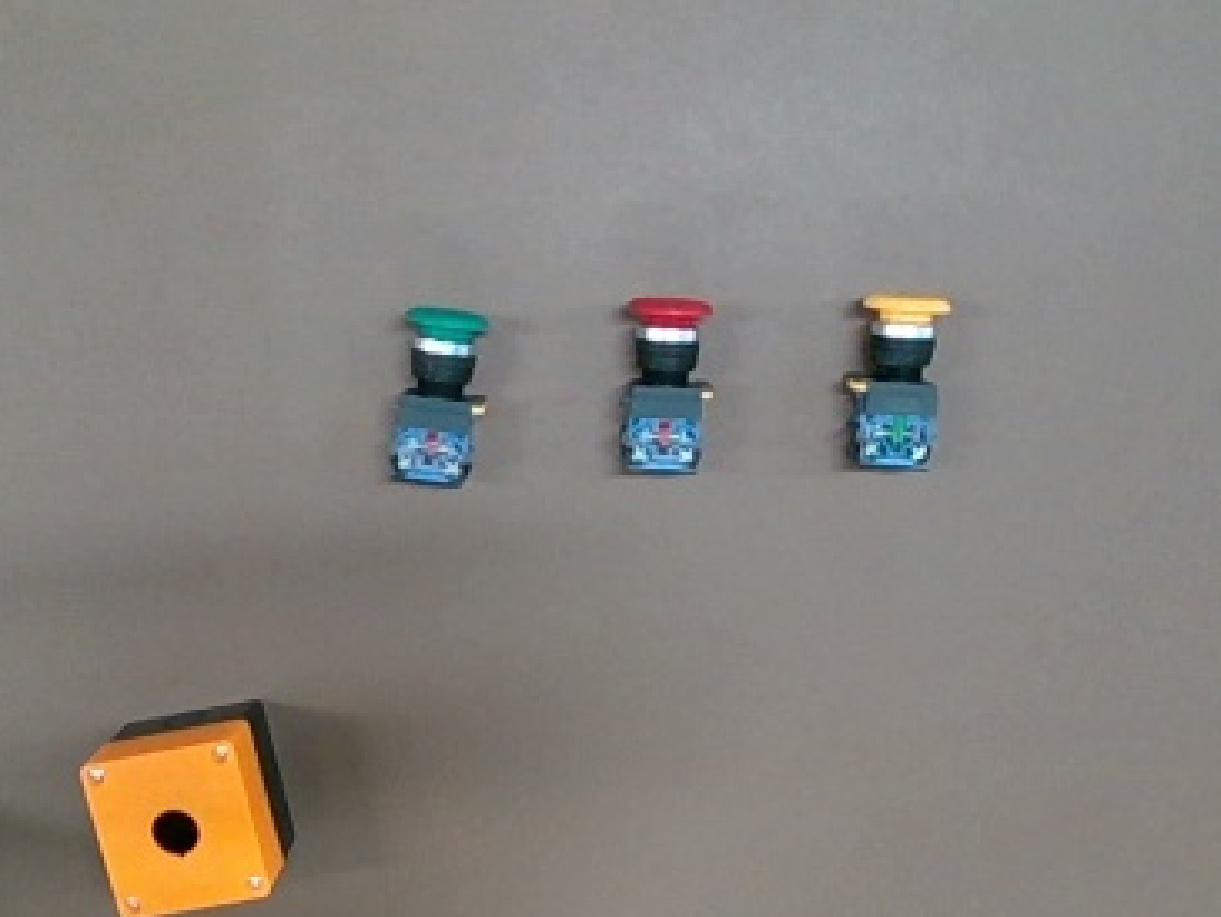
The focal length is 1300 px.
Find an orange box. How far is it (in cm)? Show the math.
Position in the image: (189, 811)
Endpoints: (95, 831), (282, 793)
Apparent span = sqrt((282 - 95)^2 + (831 - 793)^2) = 191 px
True span ≈ 8.6 cm
Depth = focal length * true span / apparent span = 1300 * 8.6 / 191 = 58.5 cm
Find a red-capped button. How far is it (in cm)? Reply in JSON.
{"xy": [657, 309], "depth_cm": 57.5}
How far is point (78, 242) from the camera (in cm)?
59.3
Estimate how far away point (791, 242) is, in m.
0.59
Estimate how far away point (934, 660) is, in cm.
63.9
